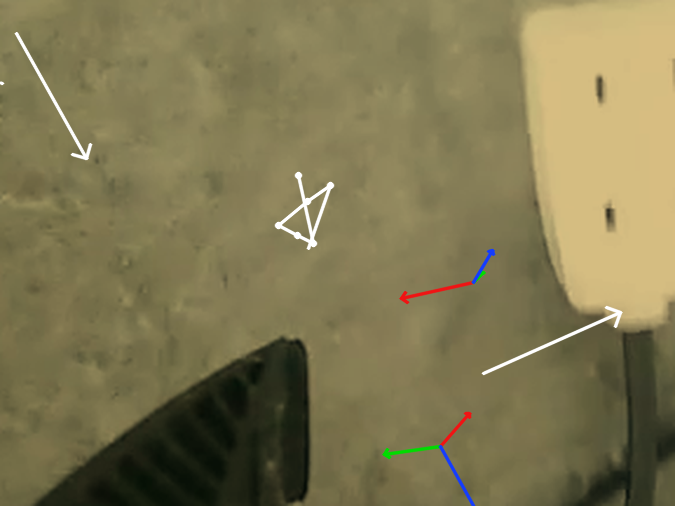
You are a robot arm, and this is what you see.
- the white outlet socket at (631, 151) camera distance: 19 centimeters
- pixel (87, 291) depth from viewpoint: 20 centimeters
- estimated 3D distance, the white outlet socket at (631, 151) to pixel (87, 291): 10 centimeters
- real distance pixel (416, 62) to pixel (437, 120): 1 centimeter
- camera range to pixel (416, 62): 18 centimeters
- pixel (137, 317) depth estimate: 20 centimeters
